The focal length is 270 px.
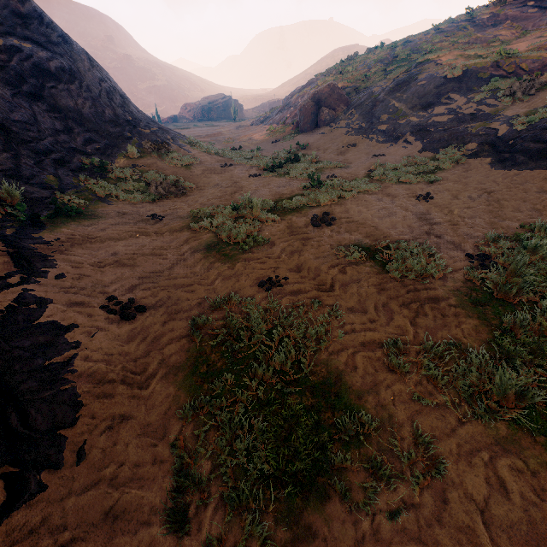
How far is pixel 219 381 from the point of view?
9.67 ft

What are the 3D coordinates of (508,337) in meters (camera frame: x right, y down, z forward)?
(2.73, 0.74, 3.17)

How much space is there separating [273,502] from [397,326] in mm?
2397

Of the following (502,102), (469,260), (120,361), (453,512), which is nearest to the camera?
(453,512)

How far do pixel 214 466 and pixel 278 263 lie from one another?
3363 millimetres

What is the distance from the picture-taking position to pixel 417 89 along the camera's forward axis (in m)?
15.1

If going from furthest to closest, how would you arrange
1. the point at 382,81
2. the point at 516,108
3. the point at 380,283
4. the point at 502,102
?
the point at 382,81 → the point at 502,102 → the point at 516,108 → the point at 380,283

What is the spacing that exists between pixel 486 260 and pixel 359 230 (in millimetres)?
2365

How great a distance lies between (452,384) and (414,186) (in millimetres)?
7426

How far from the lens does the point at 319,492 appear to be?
6.74ft

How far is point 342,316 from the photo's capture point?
12.2 feet

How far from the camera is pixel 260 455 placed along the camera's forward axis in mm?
2268

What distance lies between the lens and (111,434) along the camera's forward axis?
2439 millimetres

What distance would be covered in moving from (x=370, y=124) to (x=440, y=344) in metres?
15.9

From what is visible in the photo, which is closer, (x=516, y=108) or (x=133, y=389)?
(x=133, y=389)

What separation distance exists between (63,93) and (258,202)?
34.8ft

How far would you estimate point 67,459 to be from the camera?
2191mm

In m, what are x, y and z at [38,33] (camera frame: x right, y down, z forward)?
(-10.18, -10.36, 11.82)

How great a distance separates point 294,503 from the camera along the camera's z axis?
2.00 m

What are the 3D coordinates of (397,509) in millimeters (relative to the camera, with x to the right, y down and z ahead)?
(880, 1684, 1949)

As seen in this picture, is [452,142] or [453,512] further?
[452,142]

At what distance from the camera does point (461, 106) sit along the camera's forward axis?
1218cm

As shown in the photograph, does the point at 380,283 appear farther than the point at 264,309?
Yes
